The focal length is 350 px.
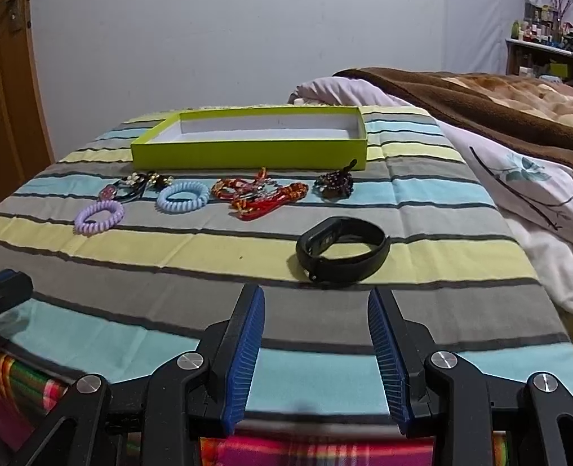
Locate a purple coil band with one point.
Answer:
(99, 216)

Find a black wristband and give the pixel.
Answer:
(343, 248)

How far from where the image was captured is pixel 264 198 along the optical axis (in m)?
0.31

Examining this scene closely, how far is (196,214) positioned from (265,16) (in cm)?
136.5

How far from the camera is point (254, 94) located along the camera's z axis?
1487mm

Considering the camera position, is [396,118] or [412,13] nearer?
[396,118]

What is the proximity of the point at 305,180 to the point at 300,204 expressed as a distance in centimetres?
4.7

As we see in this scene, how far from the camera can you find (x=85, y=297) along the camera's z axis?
0.697 feet

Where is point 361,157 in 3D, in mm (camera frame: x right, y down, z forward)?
(78, -79, 353)

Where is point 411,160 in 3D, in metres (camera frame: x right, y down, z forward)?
(0.139, -0.080, 0.363)

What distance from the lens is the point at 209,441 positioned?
13.3 cm

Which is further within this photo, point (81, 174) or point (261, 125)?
point (261, 125)

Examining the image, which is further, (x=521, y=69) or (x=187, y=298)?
(x=521, y=69)

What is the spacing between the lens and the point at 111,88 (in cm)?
124.5

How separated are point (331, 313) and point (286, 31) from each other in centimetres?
151.2

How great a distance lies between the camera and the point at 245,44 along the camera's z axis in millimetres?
1349

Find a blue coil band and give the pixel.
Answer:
(182, 196)

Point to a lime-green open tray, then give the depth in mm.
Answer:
[248,153], 366 mm

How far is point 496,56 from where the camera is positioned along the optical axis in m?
1.85

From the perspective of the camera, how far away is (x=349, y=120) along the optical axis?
476 millimetres

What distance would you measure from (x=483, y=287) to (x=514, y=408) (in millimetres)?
157
